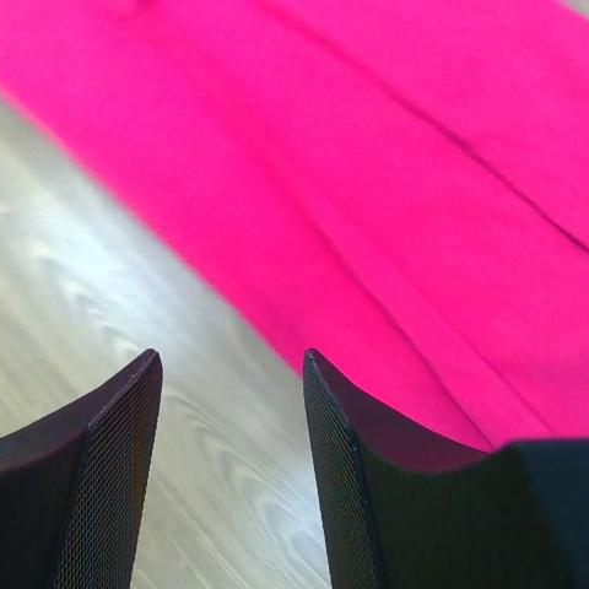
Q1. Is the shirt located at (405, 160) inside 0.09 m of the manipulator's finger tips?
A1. No.

